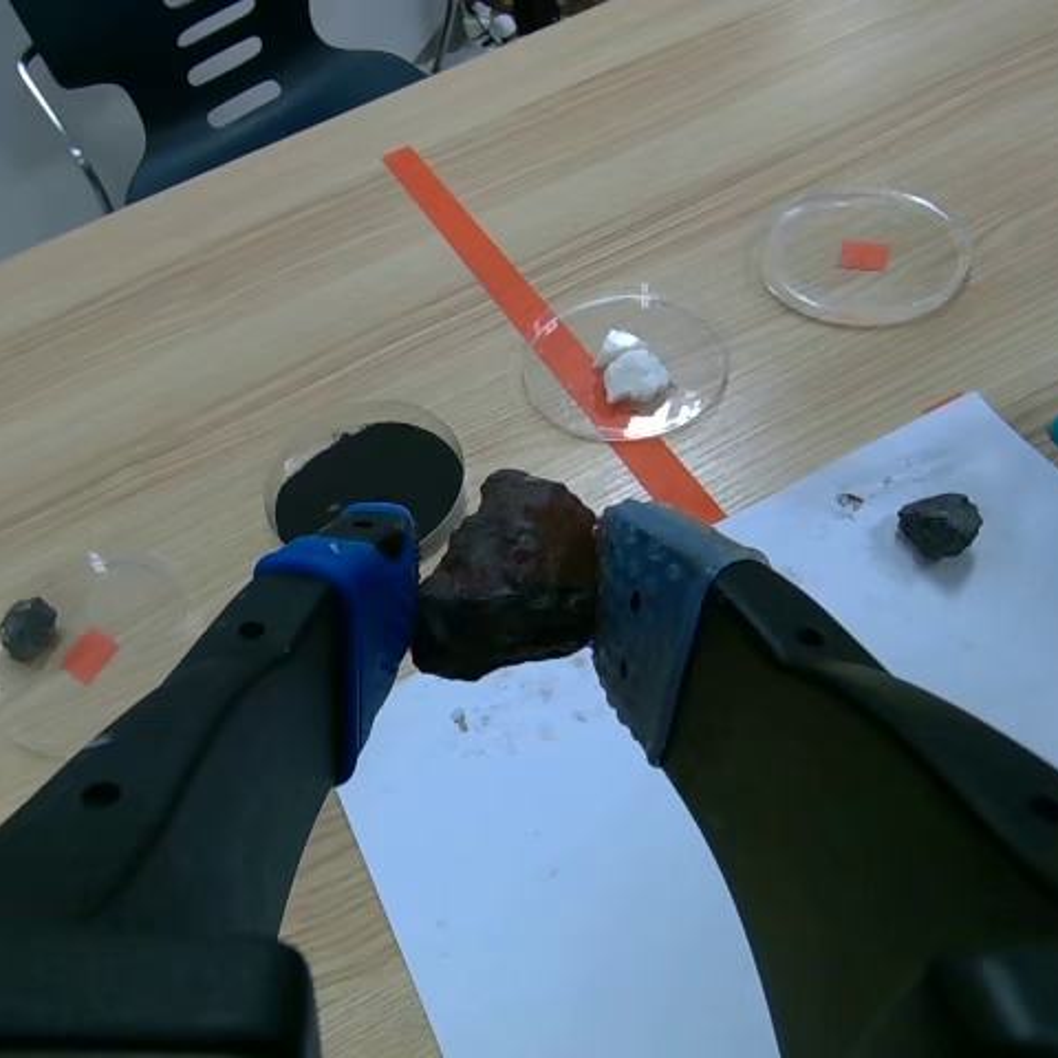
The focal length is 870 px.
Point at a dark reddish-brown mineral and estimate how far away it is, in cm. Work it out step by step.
Pixel: (512, 580)
Edges: (501, 667), (515, 469)
Size in pixels = sqrt((515 - 501)^2 + (667 - 469)^2) = 198 px
True size: about 3.3 cm
Distance = focal length * true size / size in pixels = 870 * 3.3 / 198 = 14.5 cm
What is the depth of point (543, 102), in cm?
52.6
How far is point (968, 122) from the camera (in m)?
0.447
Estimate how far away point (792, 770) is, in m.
0.097
